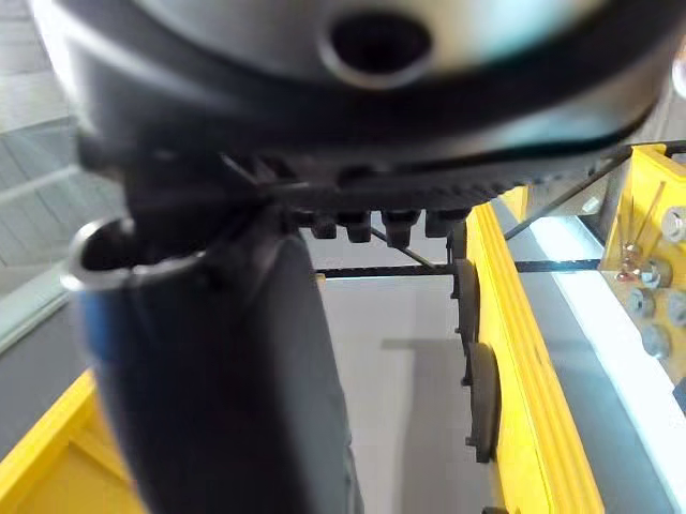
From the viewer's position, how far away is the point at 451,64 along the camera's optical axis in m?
0.05

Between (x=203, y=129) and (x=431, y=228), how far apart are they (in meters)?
0.09

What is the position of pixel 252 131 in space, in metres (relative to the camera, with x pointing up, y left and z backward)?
(0.022, 0.016, -0.054)

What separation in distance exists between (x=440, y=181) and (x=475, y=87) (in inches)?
0.66

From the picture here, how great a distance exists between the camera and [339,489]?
0.245 feet

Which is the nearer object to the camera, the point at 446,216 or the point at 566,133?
the point at 566,133

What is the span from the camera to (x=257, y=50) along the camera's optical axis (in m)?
0.05

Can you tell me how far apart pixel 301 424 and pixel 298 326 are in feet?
0.06

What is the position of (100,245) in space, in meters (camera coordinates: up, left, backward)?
(0.003, 0.040, -0.052)

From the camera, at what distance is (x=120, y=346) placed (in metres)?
0.04

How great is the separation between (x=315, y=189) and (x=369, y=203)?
0.045ft

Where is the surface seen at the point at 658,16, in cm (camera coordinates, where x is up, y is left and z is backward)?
(3.9, -4.9, -4.9)

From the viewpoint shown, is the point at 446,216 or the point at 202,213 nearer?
the point at 202,213

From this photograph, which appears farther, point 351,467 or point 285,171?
point 351,467

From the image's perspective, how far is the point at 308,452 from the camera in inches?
2.54

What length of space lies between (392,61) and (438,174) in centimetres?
2.0

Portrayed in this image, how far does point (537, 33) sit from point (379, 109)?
0.03 metres

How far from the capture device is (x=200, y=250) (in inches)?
2.02

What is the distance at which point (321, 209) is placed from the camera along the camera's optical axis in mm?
71

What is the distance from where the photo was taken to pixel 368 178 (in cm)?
6.1

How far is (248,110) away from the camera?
52 mm
